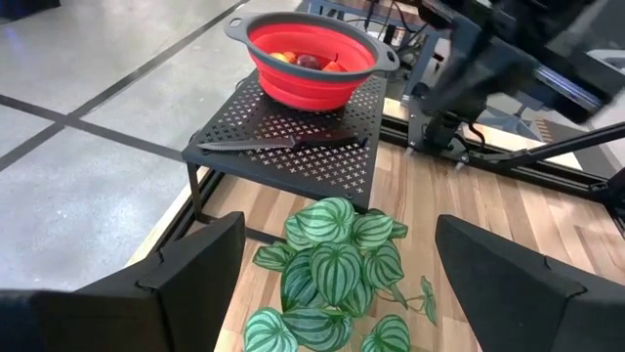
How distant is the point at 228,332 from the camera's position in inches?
14.01

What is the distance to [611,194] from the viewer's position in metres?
0.625

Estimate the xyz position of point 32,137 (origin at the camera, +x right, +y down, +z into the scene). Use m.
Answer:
(-1.459, -0.215, 1.620)

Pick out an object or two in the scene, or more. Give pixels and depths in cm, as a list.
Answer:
- dark knife [283,144]: 38.4 cm

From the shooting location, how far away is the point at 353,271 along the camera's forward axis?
0.300 m

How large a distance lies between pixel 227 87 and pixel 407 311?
7.070 feet

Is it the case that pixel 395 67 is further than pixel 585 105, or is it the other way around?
pixel 395 67

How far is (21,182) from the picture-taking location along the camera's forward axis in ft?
4.637

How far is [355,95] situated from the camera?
1.661ft

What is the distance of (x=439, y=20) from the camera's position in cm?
30.9

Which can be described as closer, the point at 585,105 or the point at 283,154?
the point at 585,105

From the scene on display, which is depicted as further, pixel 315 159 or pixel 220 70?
pixel 220 70

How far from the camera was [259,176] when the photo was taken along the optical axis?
13.81 inches

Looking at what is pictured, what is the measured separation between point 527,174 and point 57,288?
1.500 metres

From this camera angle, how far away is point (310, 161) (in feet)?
1.241

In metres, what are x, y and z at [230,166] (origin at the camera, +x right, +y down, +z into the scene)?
(-0.093, -0.014, 0.352)

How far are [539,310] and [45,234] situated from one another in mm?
1656

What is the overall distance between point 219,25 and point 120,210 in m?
2.252
